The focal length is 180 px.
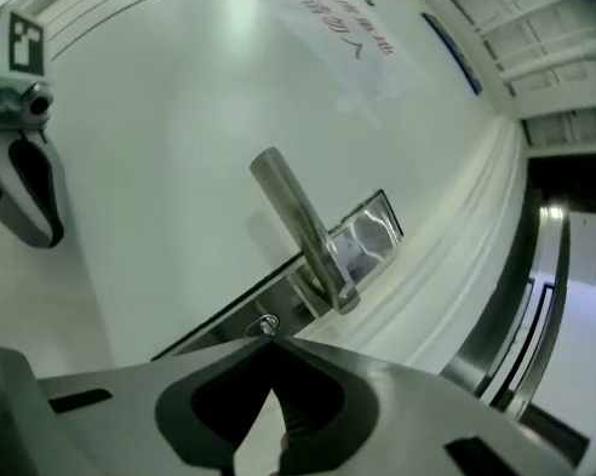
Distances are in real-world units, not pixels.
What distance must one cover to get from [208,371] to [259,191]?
5.90 inches

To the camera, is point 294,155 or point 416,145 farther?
point 416,145

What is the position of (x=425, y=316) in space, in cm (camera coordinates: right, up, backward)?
(16.4, -9.5, -20.0)

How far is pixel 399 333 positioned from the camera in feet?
0.620

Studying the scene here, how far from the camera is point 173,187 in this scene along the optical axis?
0.461ft

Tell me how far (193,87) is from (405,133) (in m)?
0.270

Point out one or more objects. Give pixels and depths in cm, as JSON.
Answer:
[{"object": "lever handle", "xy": [297, 228], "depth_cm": 11.2}, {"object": "lock plate", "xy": [366, 240], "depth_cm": 20.3}, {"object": "small key", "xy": [267, 325], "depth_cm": 16.6}]

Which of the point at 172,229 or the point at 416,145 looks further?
the point at 416,145

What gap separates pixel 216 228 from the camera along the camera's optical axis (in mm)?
158

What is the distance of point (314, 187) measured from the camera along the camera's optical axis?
0.618 feet

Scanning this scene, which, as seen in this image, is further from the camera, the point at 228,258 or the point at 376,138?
the point at 376,138

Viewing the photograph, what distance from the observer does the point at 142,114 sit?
12.0 centimetres

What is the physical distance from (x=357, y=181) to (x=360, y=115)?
0.282ft

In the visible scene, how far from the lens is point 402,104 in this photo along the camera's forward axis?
230mm

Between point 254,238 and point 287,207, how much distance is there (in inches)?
2.96

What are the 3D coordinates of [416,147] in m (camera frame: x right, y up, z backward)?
(0.176, 0.134, -0.240)

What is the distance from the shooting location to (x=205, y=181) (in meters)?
0.151

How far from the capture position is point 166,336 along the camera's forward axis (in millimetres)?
144
